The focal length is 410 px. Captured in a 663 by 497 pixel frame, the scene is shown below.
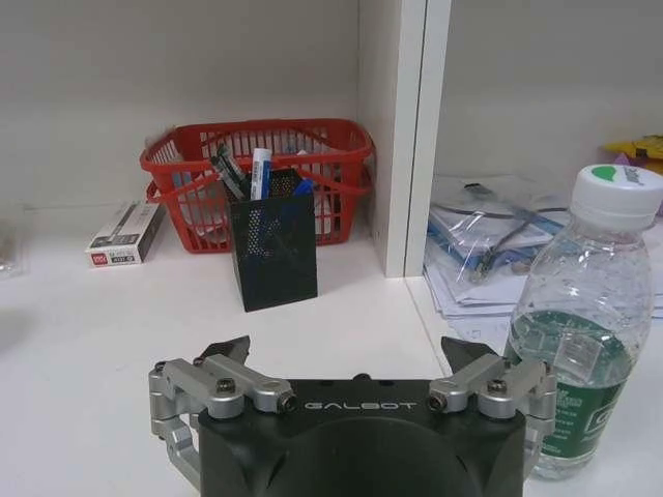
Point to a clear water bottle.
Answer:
(578, 321)

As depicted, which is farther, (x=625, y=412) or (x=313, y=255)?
(x=313, y=255)

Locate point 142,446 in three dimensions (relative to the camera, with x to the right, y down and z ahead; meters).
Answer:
(-0.119, 0.127, 0.260)

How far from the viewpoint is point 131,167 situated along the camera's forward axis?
581 mm

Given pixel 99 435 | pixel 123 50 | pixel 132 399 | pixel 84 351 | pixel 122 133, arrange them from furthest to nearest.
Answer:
1. pixel 122 133
2. pixel 123 50
3. pixel 84 351
4. pixel 132 399
5. pixel 99 435

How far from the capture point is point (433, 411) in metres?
0.118

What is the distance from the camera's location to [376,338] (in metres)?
0.344

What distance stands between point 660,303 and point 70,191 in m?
0.729

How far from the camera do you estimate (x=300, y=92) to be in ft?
1.803

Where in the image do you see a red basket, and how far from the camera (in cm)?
[340, 159], 41.2 cm

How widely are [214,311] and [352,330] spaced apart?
132 millimetres

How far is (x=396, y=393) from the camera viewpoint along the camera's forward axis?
5.03 inches

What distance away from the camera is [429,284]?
0.406 meters

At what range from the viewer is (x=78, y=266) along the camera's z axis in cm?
45.6

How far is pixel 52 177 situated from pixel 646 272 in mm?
682

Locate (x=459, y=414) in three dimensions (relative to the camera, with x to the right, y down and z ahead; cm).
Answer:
(3.9, 4.8, 11.8)

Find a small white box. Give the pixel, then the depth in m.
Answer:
(126, 235), 0.470 m

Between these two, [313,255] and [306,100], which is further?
[306,100]

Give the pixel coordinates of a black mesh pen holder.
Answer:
(275,253)

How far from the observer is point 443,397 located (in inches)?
4.60

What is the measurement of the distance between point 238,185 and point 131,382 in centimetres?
19.0
